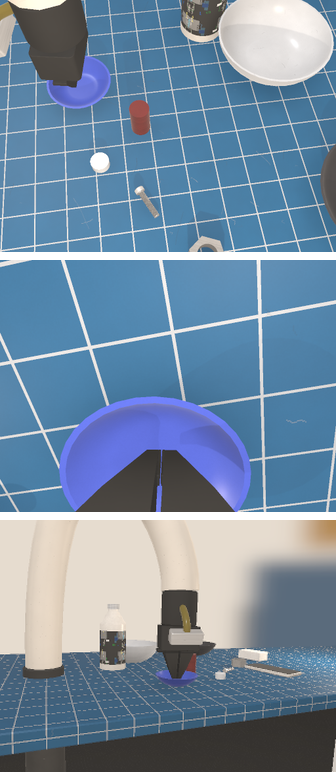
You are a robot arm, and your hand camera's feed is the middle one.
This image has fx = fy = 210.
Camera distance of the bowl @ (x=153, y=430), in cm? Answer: 11.0 centimeters
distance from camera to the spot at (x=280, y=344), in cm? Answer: 9.8 centimeters
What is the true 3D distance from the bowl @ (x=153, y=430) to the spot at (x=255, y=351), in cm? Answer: 6.5 centimeters
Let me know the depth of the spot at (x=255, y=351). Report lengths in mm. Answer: 99 millimeters
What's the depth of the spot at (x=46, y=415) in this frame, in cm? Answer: 11.2 centimeters
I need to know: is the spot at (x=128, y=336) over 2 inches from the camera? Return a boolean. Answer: true
